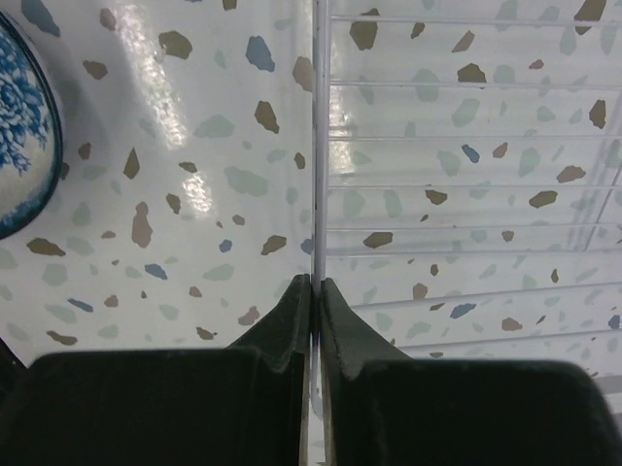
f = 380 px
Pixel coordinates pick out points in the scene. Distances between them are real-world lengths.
the point at (x=326, y=156) ↔ the point at (x=121, y=58) distance: 12 cm
further back: the point at (x=23, y=218) or the point at (x=165, y=94): the point at (x=165, y=94)
the point at (x=157, y=78) distance from lens: 20 cm
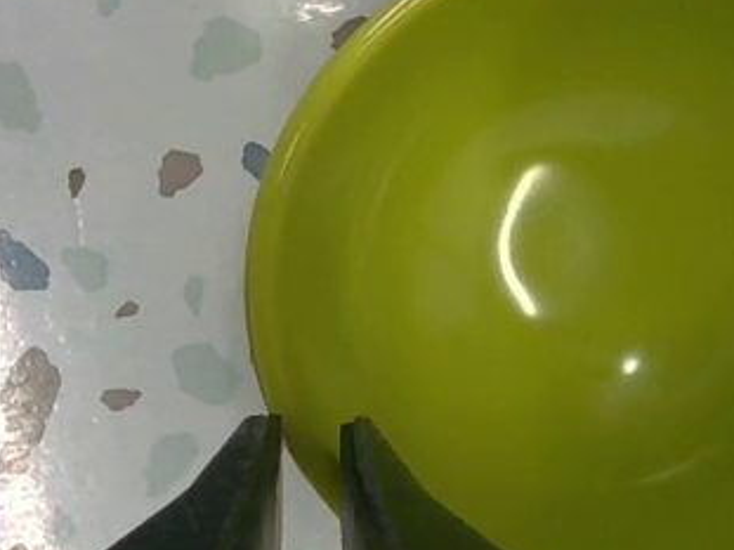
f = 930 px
the point at (x=643, y=156) ↔ the point at (x=470, y=121) distance: 3 cm
further back: the point at (x=189, y=452) or the point at (x=440, y=447): the point at (x=189, y=452)
the point at (x=374, y=367) distance from lens: 17 cm
